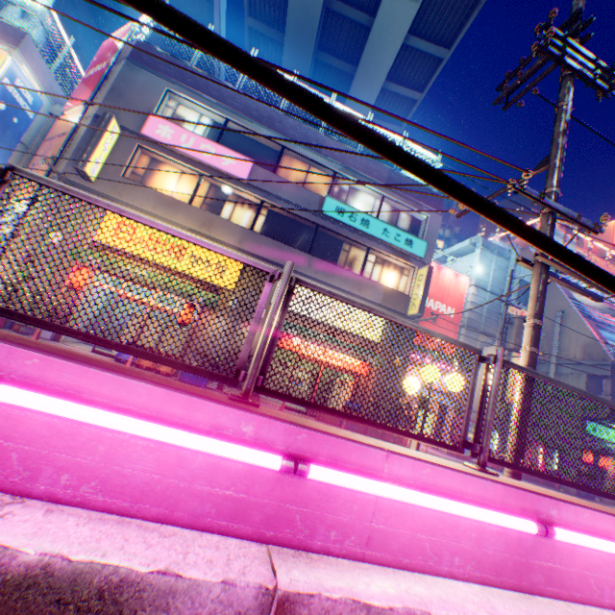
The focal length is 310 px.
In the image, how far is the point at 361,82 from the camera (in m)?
22.7

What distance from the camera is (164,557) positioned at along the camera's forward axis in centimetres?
163

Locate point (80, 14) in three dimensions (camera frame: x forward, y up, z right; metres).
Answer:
(25.77, 24.52, -19.04)

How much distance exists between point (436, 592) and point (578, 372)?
21994 mm

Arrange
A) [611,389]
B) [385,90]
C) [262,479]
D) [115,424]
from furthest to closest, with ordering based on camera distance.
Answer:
[385,90] > [611,389] > [262,479] > [115,424]

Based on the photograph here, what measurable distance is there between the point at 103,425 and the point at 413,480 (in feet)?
7.68

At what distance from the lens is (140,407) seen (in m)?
2.09

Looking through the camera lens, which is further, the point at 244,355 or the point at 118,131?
the point at 118,131

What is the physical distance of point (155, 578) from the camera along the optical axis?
1.54 m

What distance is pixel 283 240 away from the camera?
14469 millimetres

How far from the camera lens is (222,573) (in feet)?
5.42

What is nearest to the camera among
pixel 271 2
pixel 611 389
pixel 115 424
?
pixel 115 424

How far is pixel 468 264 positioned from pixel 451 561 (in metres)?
20.6

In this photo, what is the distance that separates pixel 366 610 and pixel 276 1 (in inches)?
1170

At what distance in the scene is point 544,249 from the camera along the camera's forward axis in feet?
2.67

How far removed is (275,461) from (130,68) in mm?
17195

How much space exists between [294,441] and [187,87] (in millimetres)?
16393

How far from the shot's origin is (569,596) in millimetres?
2807

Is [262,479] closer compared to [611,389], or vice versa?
[262,479]

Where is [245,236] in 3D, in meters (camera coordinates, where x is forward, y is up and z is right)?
(13.30, 3.06, -2.68)

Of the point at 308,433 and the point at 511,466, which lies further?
the point at 511,466

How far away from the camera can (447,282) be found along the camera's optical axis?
58.5 feet

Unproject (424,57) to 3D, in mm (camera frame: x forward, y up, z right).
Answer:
(21484, 17490, 8157)
